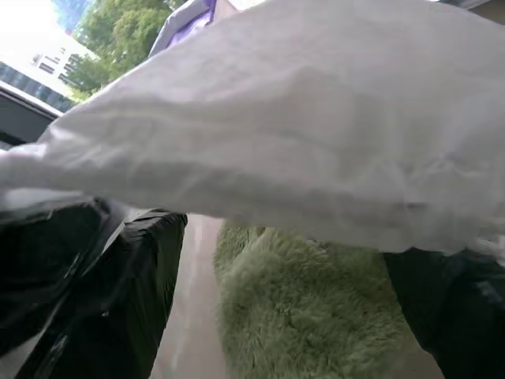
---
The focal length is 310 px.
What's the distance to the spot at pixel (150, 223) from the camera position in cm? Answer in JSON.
{"result_cm": 6.9}

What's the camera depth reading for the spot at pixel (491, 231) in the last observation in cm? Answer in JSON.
{"result_cm": 6.2}

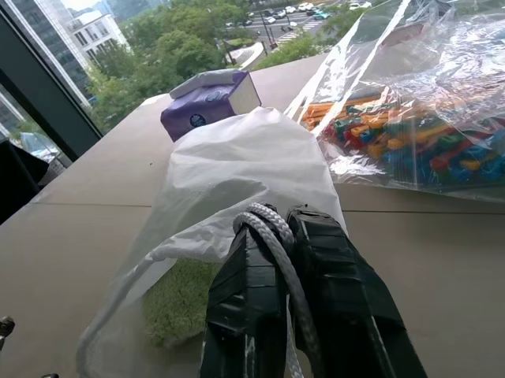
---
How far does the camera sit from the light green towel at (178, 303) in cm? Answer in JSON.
{"result_cm": 21.8}

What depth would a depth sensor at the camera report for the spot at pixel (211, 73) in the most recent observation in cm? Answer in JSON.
{"result_cm": 41.9}

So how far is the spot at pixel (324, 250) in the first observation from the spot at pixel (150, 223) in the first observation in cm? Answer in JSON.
{"result_cm": 4.9}

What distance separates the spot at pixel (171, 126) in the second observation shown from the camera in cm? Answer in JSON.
{"result_cm": 42.7}

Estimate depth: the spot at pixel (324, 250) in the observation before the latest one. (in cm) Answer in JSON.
{"result_cm": 8.9}

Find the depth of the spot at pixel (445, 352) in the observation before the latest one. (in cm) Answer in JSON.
{"result_cm": 6.4}

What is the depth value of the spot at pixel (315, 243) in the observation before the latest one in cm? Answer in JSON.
{"result_cm": 8.9}

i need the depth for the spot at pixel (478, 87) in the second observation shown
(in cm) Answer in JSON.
{"result_cm": 21.5}

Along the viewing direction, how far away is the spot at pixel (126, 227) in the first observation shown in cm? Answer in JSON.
{"result_cm": 6.7}

